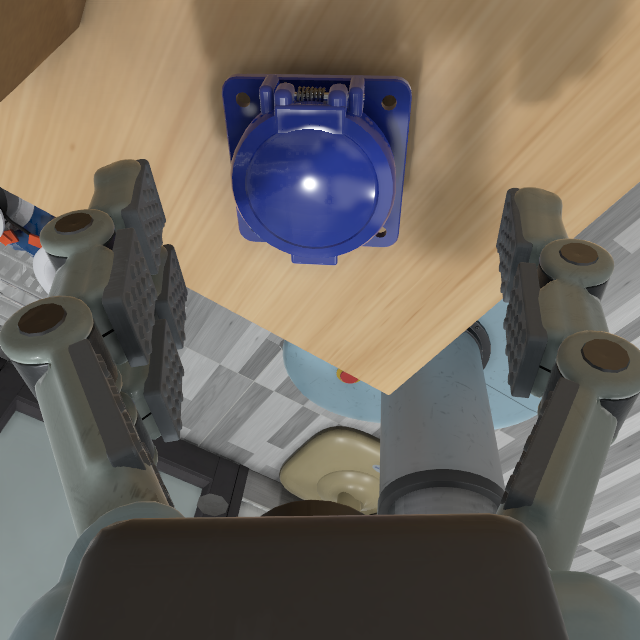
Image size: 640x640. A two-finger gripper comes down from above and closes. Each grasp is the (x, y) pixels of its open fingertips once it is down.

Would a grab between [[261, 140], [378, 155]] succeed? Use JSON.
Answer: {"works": false, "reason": "too_narrow"}

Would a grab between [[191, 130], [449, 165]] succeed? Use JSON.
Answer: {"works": true}

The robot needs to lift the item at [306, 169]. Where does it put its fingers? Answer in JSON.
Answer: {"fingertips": [[207, 146], [436, 154]]}

